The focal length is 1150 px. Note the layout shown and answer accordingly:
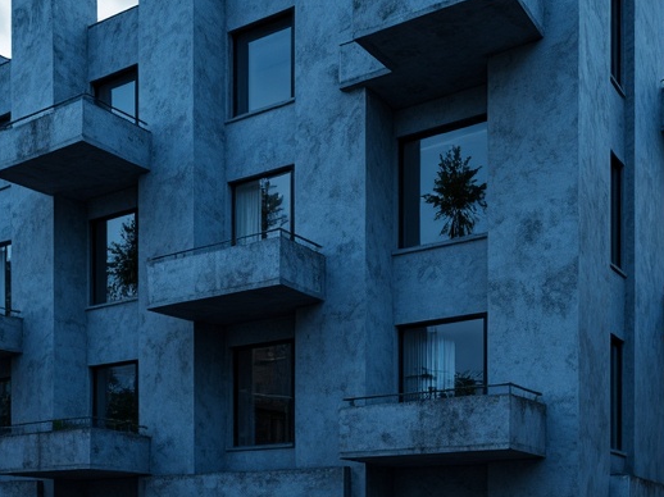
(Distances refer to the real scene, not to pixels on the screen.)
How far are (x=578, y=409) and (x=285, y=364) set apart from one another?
6.87m

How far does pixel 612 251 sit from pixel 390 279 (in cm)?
437

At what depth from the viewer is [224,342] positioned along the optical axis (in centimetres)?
2491

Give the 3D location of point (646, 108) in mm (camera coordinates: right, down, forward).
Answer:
(6486, -2900, 23913)

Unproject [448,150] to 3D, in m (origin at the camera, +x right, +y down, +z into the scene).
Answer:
(2.25, -1.91, 22.41)

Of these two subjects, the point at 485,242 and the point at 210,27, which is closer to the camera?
the point at 485,242

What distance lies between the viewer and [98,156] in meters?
25.0

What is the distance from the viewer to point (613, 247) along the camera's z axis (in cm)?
2294

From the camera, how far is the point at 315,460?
22.6 meters

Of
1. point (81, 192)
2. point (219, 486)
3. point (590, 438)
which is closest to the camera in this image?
point (590, 438)

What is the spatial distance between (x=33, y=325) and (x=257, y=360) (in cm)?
655

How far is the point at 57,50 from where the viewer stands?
28027 millimetres

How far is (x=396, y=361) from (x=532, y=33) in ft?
22.2

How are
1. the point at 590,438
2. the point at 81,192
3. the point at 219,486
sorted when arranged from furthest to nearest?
1. the point at 81,192
2. the point at 219,486
3. the point at 590,438

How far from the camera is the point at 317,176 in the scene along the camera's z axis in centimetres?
2306

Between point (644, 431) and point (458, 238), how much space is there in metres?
5.60

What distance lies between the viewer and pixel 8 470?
25.5 metres

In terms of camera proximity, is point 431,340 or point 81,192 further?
point 81,192

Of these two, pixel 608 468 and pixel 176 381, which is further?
pixel 176 381

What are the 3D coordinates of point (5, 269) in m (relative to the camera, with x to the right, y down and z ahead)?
(-8.54, 0.55, 30.02)

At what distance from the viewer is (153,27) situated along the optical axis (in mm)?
26256

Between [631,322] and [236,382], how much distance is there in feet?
27.3

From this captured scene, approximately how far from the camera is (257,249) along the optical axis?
21.7m
